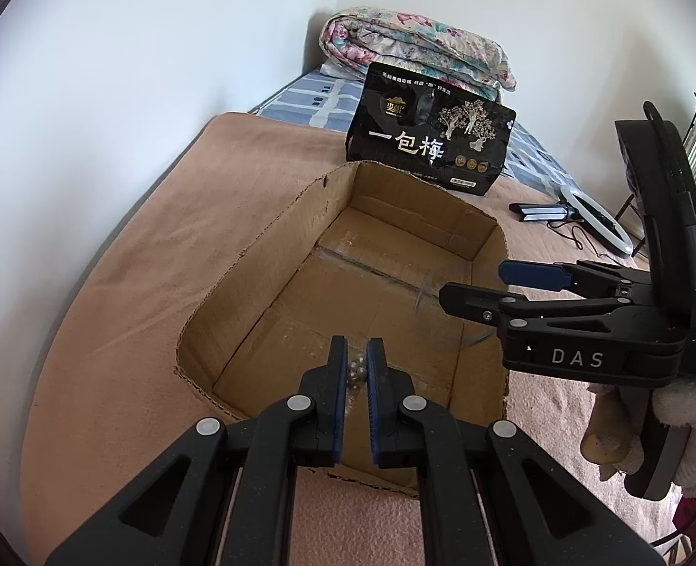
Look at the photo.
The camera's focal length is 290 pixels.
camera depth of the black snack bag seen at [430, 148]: 14.4 inches
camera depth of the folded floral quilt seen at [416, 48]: 29.7 inches
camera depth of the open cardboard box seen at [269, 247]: 7.8 inches
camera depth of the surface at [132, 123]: 8.7 inches
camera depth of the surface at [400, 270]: 10.7 inches
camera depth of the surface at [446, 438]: 2.5 inches
